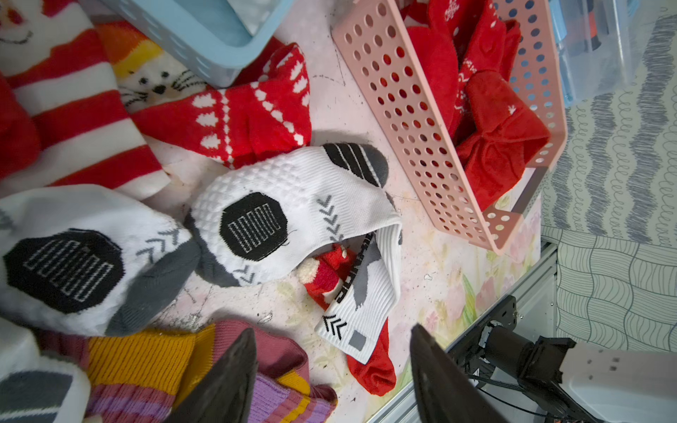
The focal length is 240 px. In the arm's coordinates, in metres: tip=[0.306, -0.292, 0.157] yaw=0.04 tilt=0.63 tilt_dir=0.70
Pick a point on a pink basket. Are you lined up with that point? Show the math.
Pink basket: pixel (372, 40)
Spot straight below the gripper: (267, 263)
Gap right in the image ≈ 0.084 m
Gap up in the image ≈ 0.166 m
Image right, in the arm's axes = (cos(yaw), sin(yaw)) = (cos(0.04), sin(0.04)) = (0.999, 0.040)
Image up, in the arm's axes = (-sin(yaw), cos(yaw)) = (-0.040, 0.999)
Move = gap right × image right + gap up × image up = 0.084 × (0.999, 0.040) + 0.166 × (-0.040, 0.999) = (0.077, 0.169) m
New position = tip + move = (0.306, -0.292) + (0.077, 0.169) = (0.383, -0.123) m
Distance to move = √(0.077² + 0.169²) = 0.186 m
Lined up (within 0.02 m)? 0.186 ≥ 0.02, so no
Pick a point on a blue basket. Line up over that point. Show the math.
Blue basket: pixel (198, 30)
Spot straight below the gripper: (267, 263)
Gap right in the image ≈ -0.041 m
Gap up in the image ≈ 0.120 m
Image right, in the arm's axes = (cos(yaw), sin(yaw)) = (cos(0.04), sin(0.04)) = (0.999, 0.040)
Image up, in the arm's axes = (-sin(yaw), cos(yaw)) = (-0.040, 0.999)
Move = gap right × image right + gap up × image up = -0.041 × (0.999, 0.040) + 0.120 × (-0.040, 0.999) = (-0.046, 0.118) m
New position = tip + move = (0.306, -0.292) + (-0.046, 0.118) = (0.260, -0.174) m
Distance to move = √((-0.046)² + 0.118²) = 0.127 m
Lined up before the move (within 0.02 m)? 0.127 ≥ 0.02, so no
